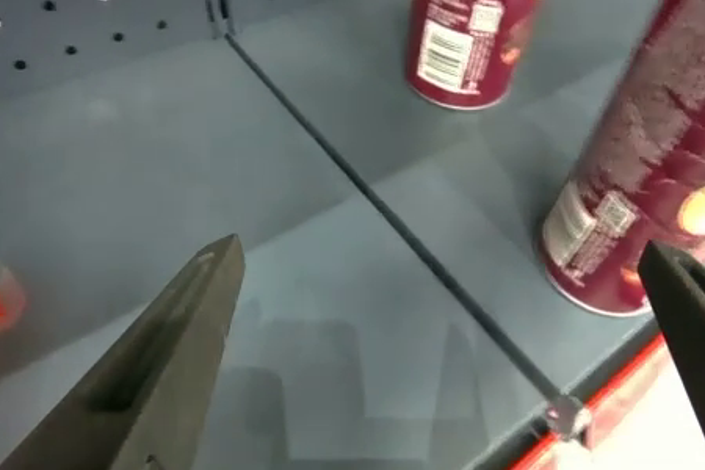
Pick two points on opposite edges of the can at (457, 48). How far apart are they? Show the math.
True span ~ 6.5 cm
Opposite edges: (408, 48), (524, 48)
Apparent span = 524 - 408 = 116 px
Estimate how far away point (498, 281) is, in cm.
24.2
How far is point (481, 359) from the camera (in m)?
0.223
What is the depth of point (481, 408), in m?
0.213
